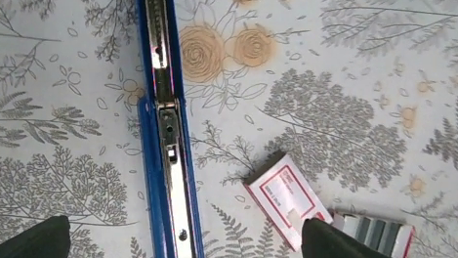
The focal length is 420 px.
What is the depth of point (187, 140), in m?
0.28
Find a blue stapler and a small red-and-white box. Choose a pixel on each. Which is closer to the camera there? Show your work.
Blue stapler: at (165, 139), depth ≈ 27.0 cm
Small red-and-white box: at (280, 191), depth ≈ 30.9 cm
Compare the depths: 27.0 < 30.9
Closer to the camera: blue stapler
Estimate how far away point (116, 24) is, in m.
0.28
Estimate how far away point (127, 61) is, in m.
0.28
